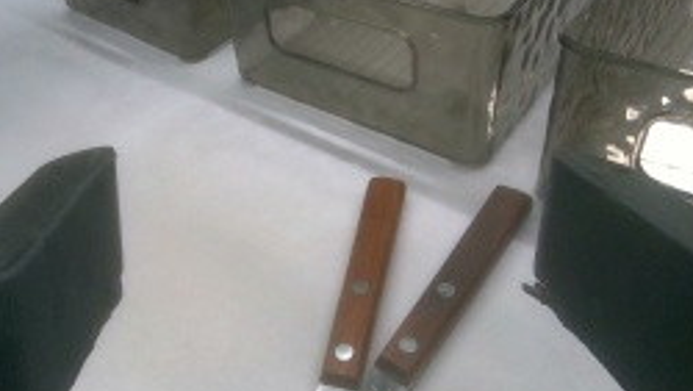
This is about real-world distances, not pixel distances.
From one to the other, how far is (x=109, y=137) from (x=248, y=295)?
5.34 inches

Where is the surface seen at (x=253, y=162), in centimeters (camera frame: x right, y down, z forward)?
(-4.6, -1.6, 29.1)

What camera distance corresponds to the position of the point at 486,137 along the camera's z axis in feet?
0.89

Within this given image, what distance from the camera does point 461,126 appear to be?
0.873 ft

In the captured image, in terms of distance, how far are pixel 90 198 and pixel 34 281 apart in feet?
0.06

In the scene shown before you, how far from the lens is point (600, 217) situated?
3.54 inches

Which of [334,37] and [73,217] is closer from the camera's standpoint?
[73,217]

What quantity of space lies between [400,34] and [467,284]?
0.340ft

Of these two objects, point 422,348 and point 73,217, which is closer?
point 73,217

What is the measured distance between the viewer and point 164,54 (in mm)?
369

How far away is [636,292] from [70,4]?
43.2cm

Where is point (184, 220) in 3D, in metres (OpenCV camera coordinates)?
(-0.073, 0.011, 0.264)

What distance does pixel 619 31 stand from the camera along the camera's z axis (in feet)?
0.88

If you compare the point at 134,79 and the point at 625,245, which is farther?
the point at 134,79

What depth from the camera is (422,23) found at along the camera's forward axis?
0.793 ft

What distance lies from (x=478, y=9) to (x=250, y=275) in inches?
9.30

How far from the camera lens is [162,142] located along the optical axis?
1.000ft

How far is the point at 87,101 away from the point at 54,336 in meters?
0.30

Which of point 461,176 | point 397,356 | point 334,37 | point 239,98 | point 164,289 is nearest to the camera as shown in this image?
point 397,356

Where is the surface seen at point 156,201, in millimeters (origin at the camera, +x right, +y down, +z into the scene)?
(-89, 3, 274)

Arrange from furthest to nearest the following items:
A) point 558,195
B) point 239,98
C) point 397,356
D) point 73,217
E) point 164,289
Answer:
point 239,98 → point 164,289 → point 397,356 → point 558,195 → point 73,217

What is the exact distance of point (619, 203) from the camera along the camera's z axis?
0.282ft

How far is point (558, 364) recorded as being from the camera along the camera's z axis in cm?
21.3
